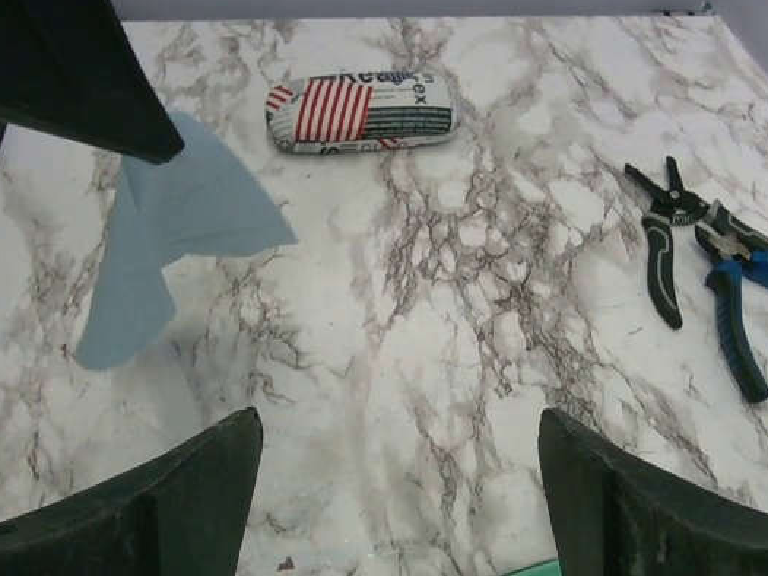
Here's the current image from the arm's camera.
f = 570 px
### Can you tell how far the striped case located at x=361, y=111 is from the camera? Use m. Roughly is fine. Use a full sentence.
From the lens, the striped case located at x=361, y=111 is about 0.45 m away.

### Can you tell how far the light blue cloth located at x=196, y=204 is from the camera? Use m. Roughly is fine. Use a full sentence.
From the lens, the light blue cloth located at x=196, y=204 is about 0.24 m away.

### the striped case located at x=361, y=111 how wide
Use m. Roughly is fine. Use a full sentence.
The span of the striped case located at x=361, y=111 from edge to edge is 0.06 m.

